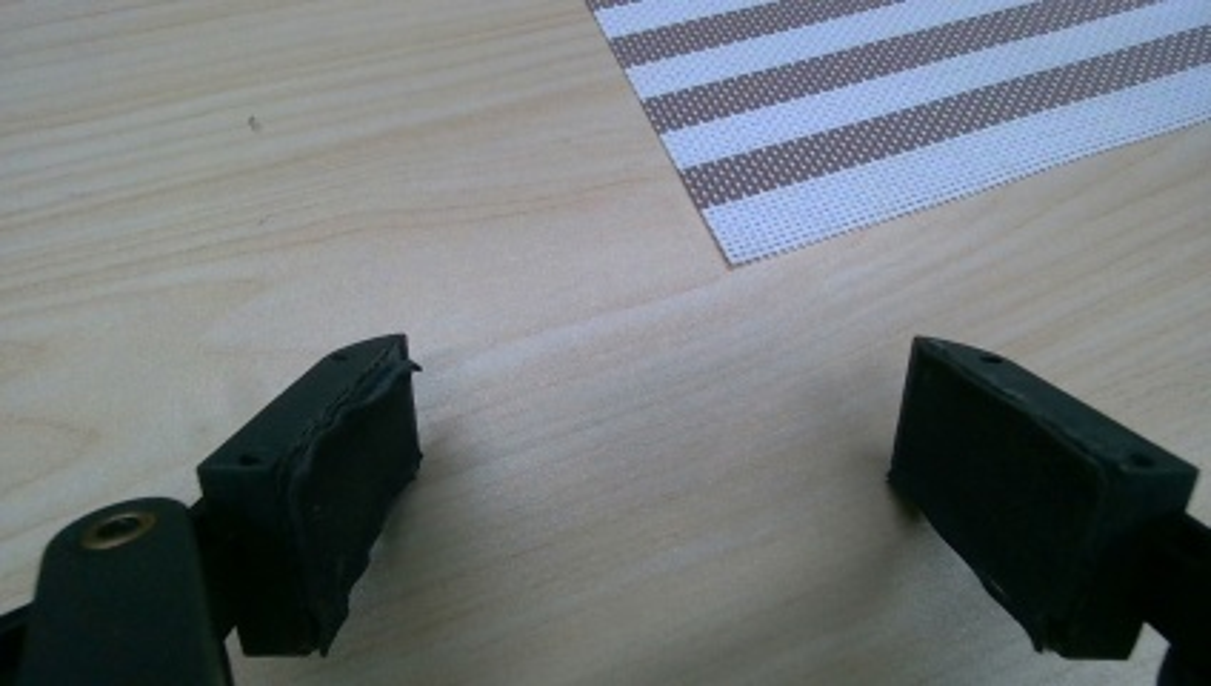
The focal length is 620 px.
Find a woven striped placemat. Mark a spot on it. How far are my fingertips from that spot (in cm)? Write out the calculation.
Where the fingertips would meet: pixel (658, 384), depth ≈ 11.4 cm
Woven striped placemat: pixel (846, 110), depth ≈ 14.0 cm
Ahead = object depth − fingertip depth = 14.0 − 11.4 = 2.6 cm
Right of the fingertips ≈ 4.5 cm
Down from the fingertips ≈ -6.1 cm
Total distance = √(ahead² + right² + down²) = √(2.6² + 4.5² + (-6.1)²) = 8.0 cm
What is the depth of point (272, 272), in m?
0.120
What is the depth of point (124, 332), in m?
0.114
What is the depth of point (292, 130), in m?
0.138
